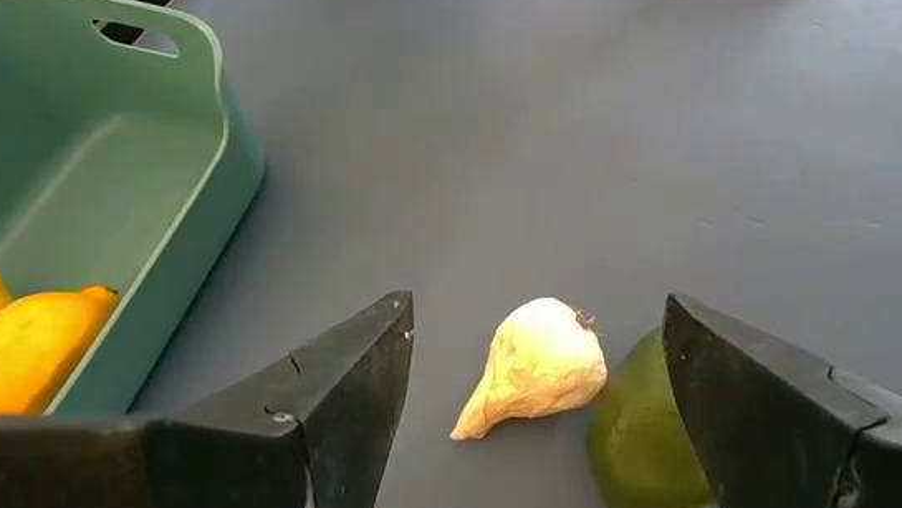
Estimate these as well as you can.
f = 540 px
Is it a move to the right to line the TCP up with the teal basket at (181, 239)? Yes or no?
no

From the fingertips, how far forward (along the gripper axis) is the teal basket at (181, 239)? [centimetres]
Still 10.7 centimetres.

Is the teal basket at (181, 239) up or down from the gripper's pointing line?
The gripper should go down.

